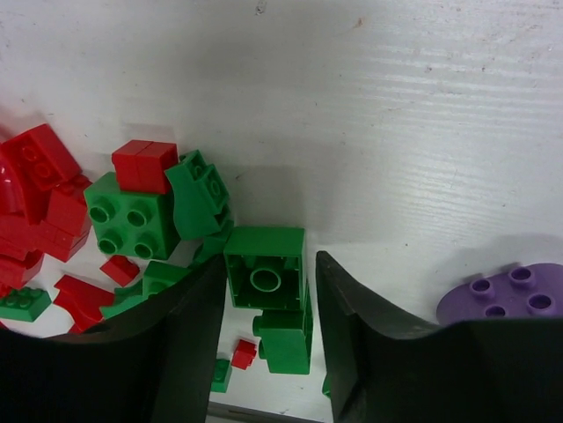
Query: Suppose a person claims the square green brick @ (223, 369) is farther from the lens than the dark green plastic brick @ (202, 211). Is that person right or wrong?
Result: Right.
Query: A scan reads the image's pixels row by row starting from the bottom. Which does it reach first, the square green brick @ (223, 369) or the dark green plastic brick @ (202, 211)?
Result: The square green brick.
